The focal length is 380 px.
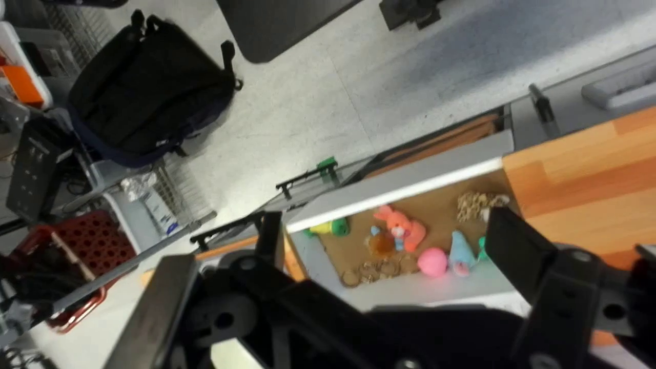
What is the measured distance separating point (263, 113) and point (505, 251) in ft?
3.635

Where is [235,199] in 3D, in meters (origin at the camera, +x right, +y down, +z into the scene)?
(-0.326, 0.054, 1.340)

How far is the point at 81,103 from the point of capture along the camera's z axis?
105.1 cm

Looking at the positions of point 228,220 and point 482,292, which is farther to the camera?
point 228,220

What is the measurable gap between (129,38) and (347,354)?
4.090 feet

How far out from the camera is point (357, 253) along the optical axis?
0.627 metres

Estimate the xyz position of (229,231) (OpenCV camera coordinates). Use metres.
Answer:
(-0.193, 0.094, 0.745)

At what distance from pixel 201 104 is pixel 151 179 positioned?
0.389 m

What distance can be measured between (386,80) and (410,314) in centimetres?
96.9

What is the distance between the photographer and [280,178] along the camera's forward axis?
123.5cm

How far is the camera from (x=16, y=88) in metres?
1.112

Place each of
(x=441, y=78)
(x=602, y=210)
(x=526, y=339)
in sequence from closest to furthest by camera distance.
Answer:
(x=526, y=339)
(x=602, y=210)
(x=441, y=78)

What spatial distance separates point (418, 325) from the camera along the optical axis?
0.089m

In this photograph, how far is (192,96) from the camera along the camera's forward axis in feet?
3.647

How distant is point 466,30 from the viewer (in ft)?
2.936

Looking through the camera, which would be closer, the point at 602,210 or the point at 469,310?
the point at 469,310

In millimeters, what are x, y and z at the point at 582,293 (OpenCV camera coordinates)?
(63, 27, 92)

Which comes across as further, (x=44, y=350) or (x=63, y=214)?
(x=44, y=350)

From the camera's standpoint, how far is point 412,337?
8.1 centimetres

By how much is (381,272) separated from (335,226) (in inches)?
4.40

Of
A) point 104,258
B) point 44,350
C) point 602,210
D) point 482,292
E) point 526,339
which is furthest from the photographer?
point 44,350

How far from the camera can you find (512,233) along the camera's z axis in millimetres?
142

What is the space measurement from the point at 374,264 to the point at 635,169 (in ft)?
1.209
